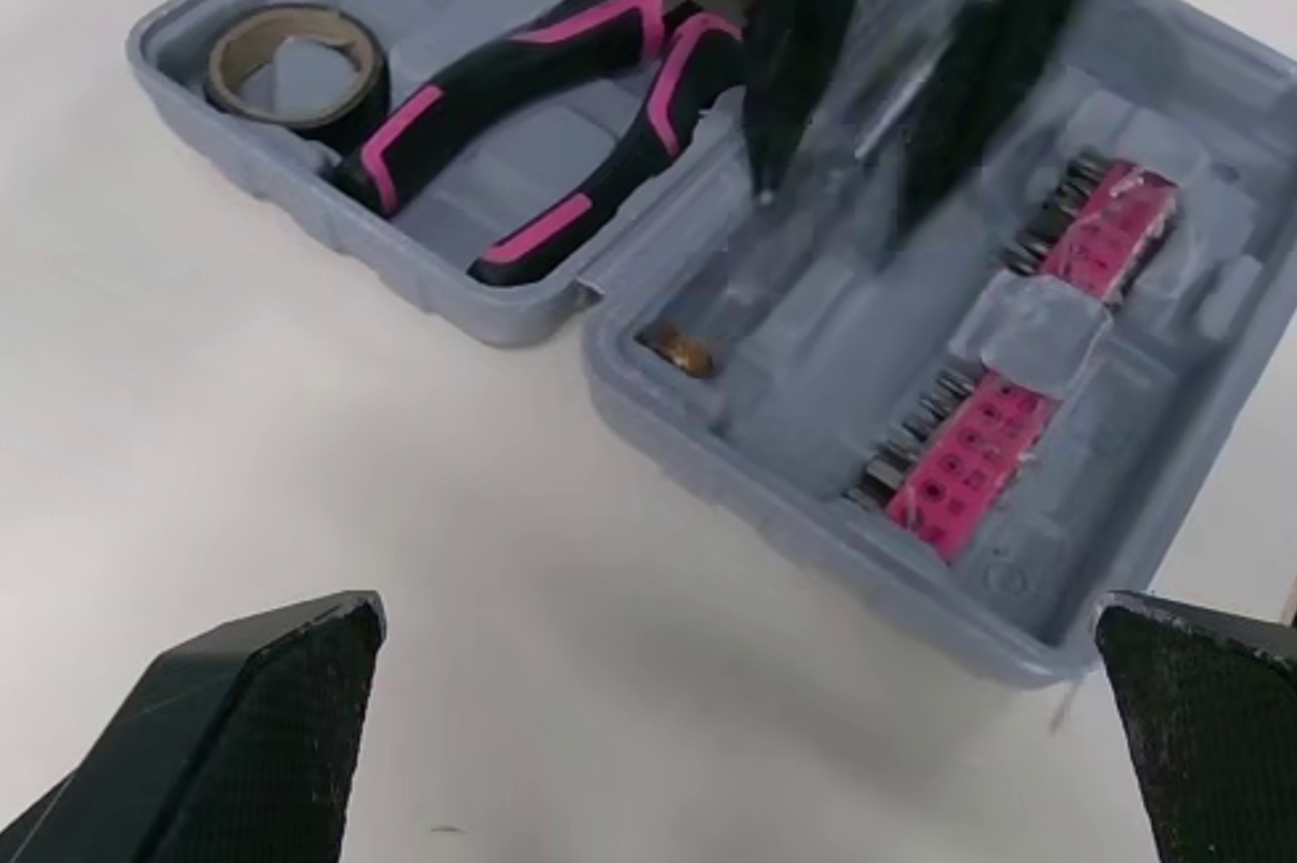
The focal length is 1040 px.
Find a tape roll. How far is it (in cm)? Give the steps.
Pixel: (252, 43)
Opposite edges: (218, 37), (387, 100)
Span in pixels = sqrt((387 - 218)^2 + (100 - 37)^2) = 180 px
Actual span: about 4.3 cm
Distance = focal length * actual span / span in pixels = 1040 * 4.3 / 180 = 24.8 cm
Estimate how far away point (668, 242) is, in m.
0.225
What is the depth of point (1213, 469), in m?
0.228
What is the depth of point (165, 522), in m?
0.199
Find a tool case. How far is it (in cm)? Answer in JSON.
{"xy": [1263, 149], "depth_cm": 26.8}
